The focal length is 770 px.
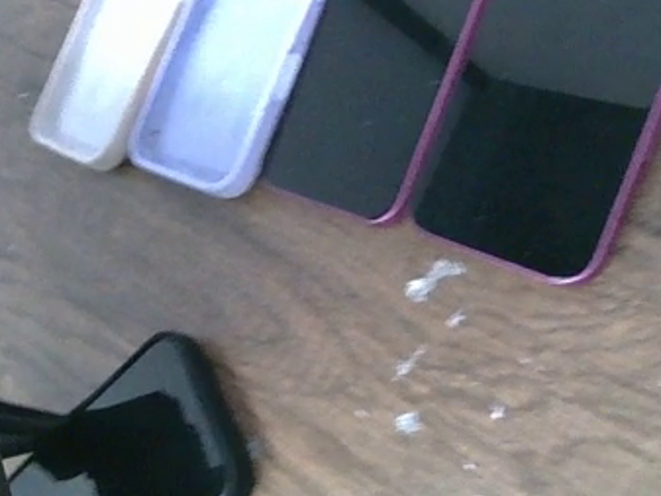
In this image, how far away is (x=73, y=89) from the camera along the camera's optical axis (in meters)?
0.397

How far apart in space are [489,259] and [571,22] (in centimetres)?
8.0

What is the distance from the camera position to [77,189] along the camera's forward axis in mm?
382

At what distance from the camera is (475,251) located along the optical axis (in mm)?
240

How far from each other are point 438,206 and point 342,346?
60mm

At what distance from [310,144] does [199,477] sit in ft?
0.418

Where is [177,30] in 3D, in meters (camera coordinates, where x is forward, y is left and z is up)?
(0.349, 0.069, 0.098)

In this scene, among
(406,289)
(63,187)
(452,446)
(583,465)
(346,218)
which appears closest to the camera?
(583,465)

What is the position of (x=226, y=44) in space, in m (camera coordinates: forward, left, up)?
(0.338, 0.045, 0.089)

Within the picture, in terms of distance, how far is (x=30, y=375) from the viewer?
1.199ft

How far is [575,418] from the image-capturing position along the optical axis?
0.215 metres

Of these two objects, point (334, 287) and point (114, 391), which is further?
point (114, 391)

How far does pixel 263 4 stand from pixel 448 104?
115 mm

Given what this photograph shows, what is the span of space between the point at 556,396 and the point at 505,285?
0.125ft

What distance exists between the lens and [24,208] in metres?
0.403

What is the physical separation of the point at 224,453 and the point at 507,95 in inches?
6.14

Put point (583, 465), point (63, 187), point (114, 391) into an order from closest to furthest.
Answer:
point (583, 465) → point (114, 391) → point (63, 187)

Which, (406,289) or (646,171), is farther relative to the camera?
(406,289)

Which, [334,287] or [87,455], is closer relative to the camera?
[334,287]

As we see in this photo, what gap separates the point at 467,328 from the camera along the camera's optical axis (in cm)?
24.2

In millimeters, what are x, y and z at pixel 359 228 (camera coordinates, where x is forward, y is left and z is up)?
(276, -11, 7)

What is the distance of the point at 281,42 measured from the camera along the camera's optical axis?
317 millimetres

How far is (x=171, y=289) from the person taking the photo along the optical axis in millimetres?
325
